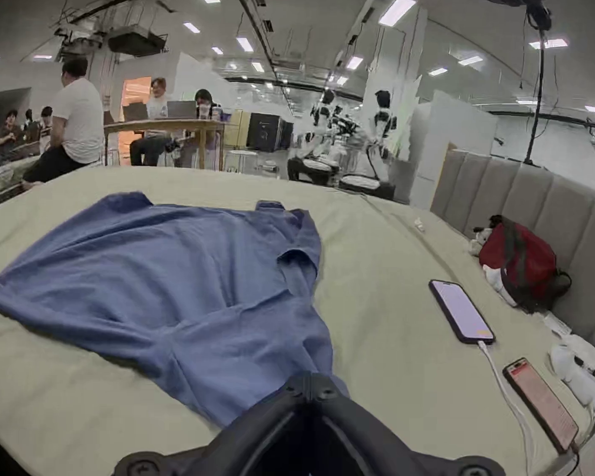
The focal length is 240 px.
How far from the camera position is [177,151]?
7.989 feet

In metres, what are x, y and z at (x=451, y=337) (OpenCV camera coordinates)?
(0.220, 0.137, 0.274)

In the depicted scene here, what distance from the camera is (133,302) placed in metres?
0.235

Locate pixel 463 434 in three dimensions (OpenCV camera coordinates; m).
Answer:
(0.157, 0.183, 0.135)

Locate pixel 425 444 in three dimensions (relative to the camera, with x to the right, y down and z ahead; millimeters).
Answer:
(110, 176, 133)

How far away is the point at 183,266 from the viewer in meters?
0.315

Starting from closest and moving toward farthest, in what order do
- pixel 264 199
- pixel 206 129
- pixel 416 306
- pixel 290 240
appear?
pixel 416 306
pixel 290 240
pixel 264 199
pixel 206 129

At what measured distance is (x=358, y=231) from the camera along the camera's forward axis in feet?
1.945

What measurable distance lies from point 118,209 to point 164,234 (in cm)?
20.7

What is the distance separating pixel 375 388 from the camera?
192mm

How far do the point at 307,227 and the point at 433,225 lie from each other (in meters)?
0.593

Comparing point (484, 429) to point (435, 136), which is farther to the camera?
point (435, 136)

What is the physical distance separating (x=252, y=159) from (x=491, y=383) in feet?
9.094

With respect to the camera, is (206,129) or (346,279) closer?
(346,279)

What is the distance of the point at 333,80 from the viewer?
668.7 centimetres

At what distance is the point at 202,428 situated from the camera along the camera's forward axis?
134mm

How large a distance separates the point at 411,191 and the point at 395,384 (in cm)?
315.3

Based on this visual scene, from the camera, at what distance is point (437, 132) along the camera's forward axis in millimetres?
2526

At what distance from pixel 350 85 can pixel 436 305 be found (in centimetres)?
816.9

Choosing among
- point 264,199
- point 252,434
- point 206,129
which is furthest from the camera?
point 206,129

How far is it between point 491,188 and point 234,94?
816.8 centimetres

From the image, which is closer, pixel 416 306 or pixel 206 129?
pixel 416 306

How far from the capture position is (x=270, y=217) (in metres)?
0.512
